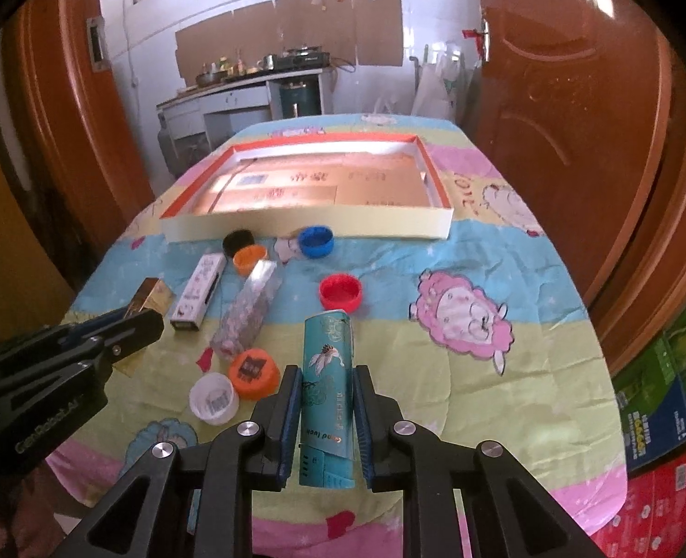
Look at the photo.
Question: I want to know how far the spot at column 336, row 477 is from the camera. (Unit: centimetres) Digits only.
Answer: 8.6

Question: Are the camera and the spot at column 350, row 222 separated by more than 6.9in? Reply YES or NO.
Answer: YES.

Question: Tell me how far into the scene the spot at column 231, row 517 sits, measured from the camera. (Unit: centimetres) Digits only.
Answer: 4.0

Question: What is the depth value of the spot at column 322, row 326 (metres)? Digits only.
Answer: 0.132

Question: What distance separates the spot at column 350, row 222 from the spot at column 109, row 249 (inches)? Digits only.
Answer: 12.6

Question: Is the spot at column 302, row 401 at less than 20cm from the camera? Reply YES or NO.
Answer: YES.

